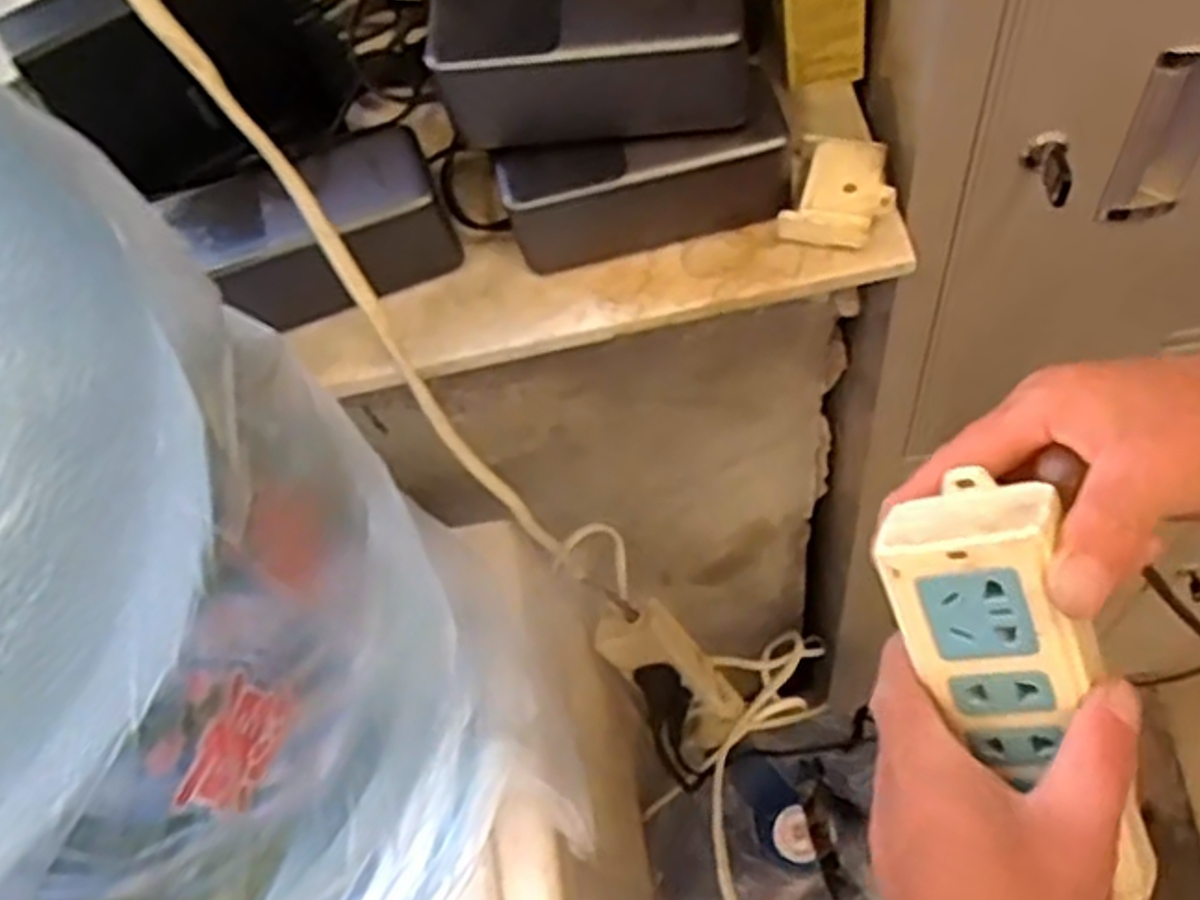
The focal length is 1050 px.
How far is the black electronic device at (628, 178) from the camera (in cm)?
48.4
